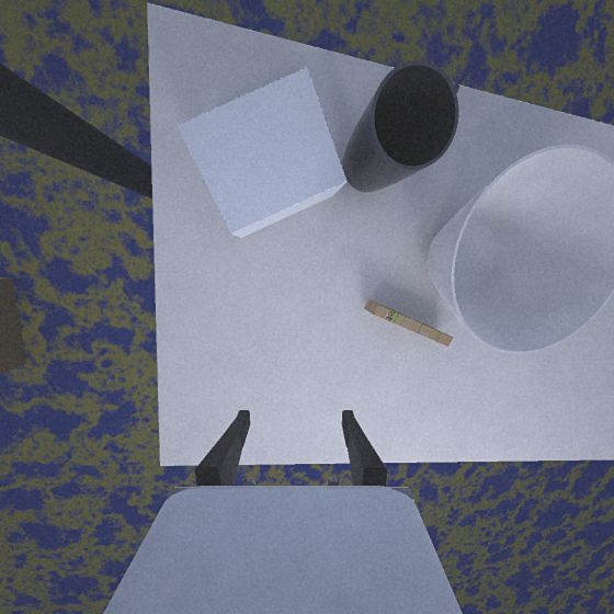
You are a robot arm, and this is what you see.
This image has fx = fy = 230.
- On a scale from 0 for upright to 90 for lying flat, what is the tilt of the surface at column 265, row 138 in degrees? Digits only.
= 90
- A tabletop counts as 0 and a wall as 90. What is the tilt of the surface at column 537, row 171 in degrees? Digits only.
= 67
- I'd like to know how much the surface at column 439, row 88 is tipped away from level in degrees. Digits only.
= 90
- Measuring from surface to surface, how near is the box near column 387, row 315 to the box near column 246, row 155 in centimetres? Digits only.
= 14
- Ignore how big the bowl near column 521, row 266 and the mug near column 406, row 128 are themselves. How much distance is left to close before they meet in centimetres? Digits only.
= 5
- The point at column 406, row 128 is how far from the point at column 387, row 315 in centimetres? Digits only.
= 20
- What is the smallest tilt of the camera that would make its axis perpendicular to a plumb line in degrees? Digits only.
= 75
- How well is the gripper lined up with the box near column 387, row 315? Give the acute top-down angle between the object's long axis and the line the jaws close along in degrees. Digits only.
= 24
